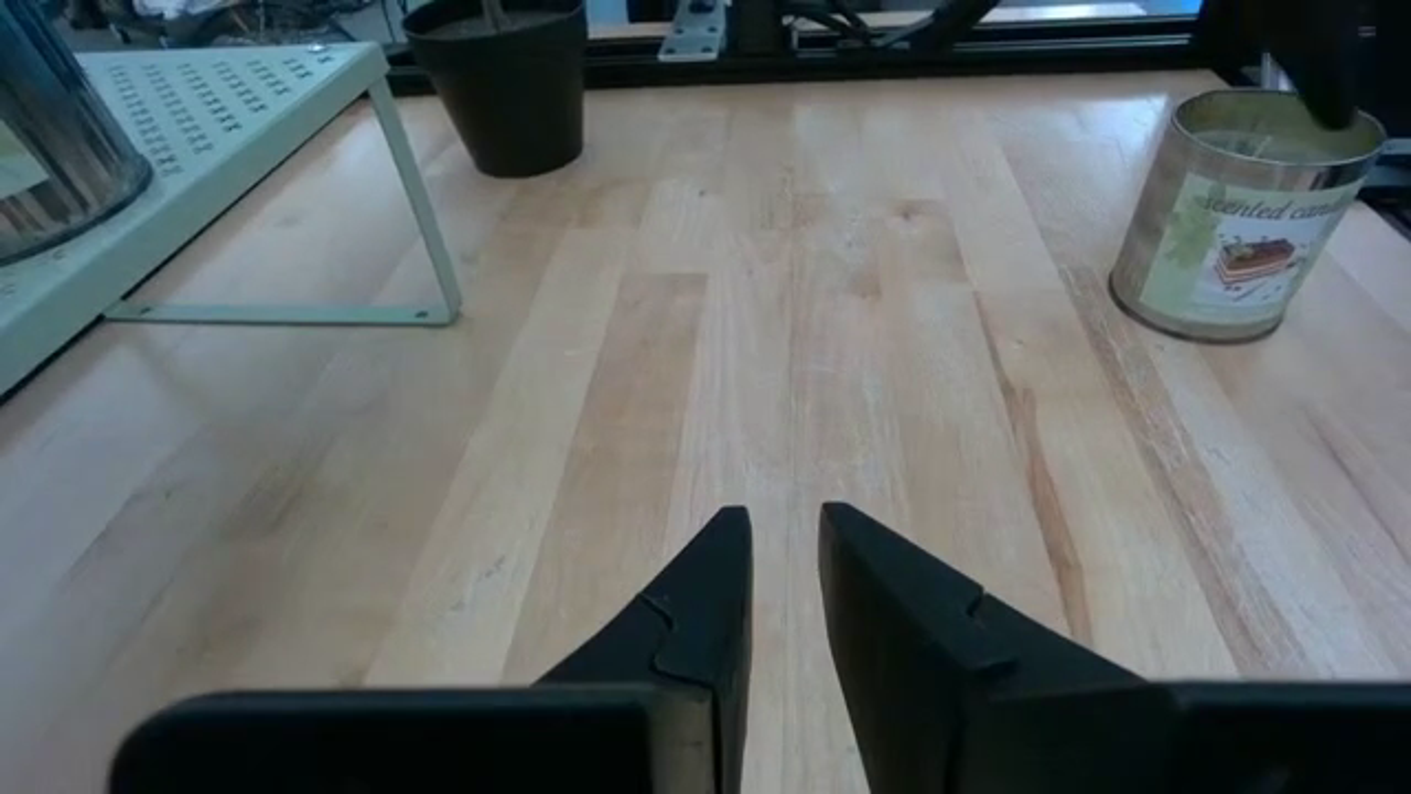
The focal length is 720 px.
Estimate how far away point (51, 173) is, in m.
0.194
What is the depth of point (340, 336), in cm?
38.4
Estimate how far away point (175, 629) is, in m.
0.259
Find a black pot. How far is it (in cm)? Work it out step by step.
Position in the image: (508, 73)
Endpoints: (435, 88), (583, 88)
Size in the image = 583 − 435 = 148 px
True size ≈ 9.7 cm
Distance from the camera = focal length × true size ÷ size in the image = 720 × 9.7 ÷ 148 = 47.2 cm
